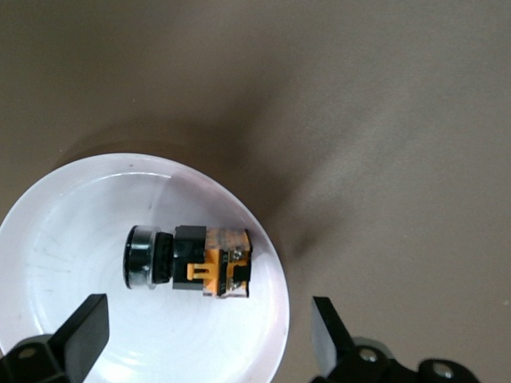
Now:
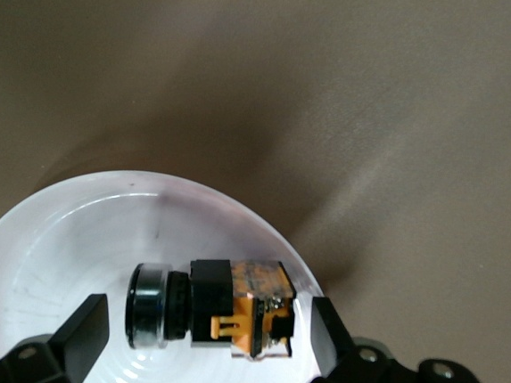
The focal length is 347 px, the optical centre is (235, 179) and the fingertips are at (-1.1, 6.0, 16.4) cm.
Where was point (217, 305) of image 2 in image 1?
[192, 255]
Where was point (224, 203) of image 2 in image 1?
[203, 181]
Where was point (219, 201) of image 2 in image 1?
[200, 180]
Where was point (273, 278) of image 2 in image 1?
[237, 238]
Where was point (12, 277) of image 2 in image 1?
[33, 239]
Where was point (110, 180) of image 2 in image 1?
[113, 161]
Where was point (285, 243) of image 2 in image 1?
[249, 213]
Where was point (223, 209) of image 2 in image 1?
[202, 186]
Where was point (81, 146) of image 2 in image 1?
[91, 135]
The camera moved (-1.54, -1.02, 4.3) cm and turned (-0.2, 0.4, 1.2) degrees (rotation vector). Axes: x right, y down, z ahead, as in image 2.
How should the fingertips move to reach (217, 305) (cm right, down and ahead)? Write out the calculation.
Same point in image 1: (192, 255)
Lens distortion: small
Corrected for the turn = (192, 255) rotated by (0.2, -0.4, -1.2) degrees = (191, 255)
Disparity in y = 255 − 305 = -50 px
Pixels from centre = 255 − 179 = 76 px
Depth = (focal length × move down − pixels from centre × move ahead) ÷ disparity = (347 × (-1.02) − 76 × 4.3) ÷ (-50) = (-353.94 − 326.8) ÷ (-50) = -680.74 ÷ (-50) = 13.6 cm
Right of the camera = (x − centre x) × depth ÷ focal length = (217 − 235) × 13.6 ÷ 347 = -0.7 cm
Down from the camera = (y − centre y) × depth ÷ focal length = (305 − 179) × 13.6 ÷ 347 = 4.9 cm
Offset = (right, down, depth) − fingertips = (-0.7, 4.9, 13.6) − (-1.1, 6.0, 16.4) = (0.4, -1.1, -2.8) cm
Between the fingers? maybe
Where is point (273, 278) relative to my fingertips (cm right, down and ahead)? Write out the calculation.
Same point in image 1: (237, 238)
Lens distortion: small
Corrected for the turn = (237, 238) rotated by (0.2, -0.4, -1.2) degrees = (236, 237)
Disparity in y = 237 − 278 = -41 px
Pixels from centre = 237 − 179 = 58 px
Depth = (focal length × move down − pixels from centre × move ahead) ÷ disparity = (347 × (-1.02) − 58 × 4.3) ÷ (-41) = (-353.94 − 249.4) ÷ (-41) = -603.34 ÷ (-41) = 14.7 cm
Right of the camera = (x − centre x) × depth ÷ focal length = (273 − 235) × 14.7 ÷ 347 = 1.6 cm
Down from the camera = (y − centre y) × depth ÷ focal length = (278 − 179) × 14.7 ÷ 347 = 4.2 cm
Offset = (right, down, depth) − fingertips = (1.6, 4.2, 14.7) − (-1.1, 6.0, 16.4) = (2.7, -1.8, -1.7) cm
Between the fingers? no
